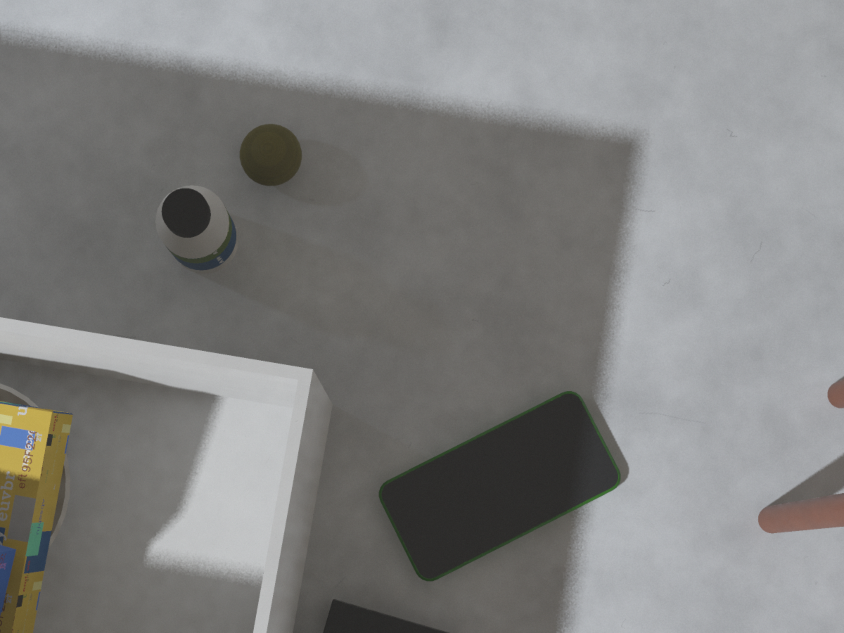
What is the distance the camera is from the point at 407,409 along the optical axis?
48.16 inches

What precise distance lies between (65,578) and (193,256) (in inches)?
9.36

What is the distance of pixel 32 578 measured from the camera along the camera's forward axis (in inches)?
44.42

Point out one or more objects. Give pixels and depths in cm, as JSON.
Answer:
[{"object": "phone", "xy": [499, 486], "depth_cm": 120.8}]

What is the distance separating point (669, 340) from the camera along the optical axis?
123.0 centimetres

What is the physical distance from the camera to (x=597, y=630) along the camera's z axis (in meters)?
1.202

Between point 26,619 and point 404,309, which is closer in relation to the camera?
point 26,619

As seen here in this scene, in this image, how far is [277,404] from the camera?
3.961ft

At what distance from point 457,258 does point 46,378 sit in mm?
294

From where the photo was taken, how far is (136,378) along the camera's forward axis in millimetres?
1188

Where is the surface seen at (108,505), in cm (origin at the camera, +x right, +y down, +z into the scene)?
(-21.3, 12.8, 121.1)

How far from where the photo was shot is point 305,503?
112.3 centimetres

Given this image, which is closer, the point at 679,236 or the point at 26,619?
the point at 26,619

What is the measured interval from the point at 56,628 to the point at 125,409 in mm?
154

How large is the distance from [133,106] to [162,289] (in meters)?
0.132

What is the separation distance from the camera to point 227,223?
1.171m

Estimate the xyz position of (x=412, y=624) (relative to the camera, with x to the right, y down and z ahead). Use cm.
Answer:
(-0.6, 20.4, 118.0)

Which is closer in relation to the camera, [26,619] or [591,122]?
[26,619]
